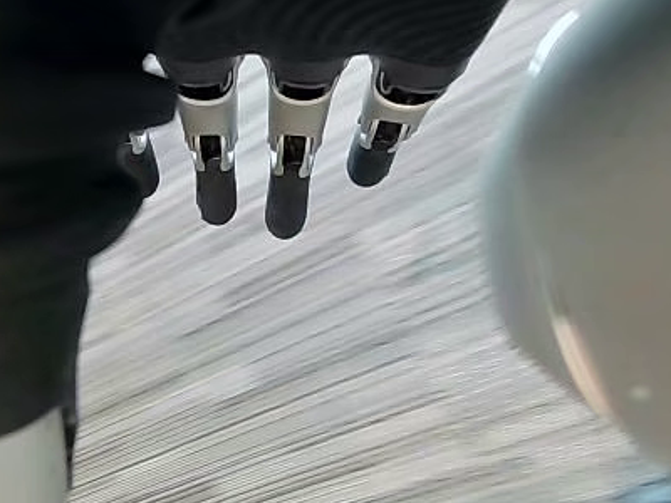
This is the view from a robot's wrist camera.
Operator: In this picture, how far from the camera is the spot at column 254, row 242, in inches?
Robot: 25.1 inches
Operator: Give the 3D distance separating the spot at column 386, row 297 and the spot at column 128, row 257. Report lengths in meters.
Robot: 0.368 meters
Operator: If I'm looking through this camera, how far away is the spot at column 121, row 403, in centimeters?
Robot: 67.6 centimeters
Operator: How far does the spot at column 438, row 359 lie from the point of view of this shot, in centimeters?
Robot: 56.9 centimeters
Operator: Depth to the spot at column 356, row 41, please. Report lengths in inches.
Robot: 2.8 inches
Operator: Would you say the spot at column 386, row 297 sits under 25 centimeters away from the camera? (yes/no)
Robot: no
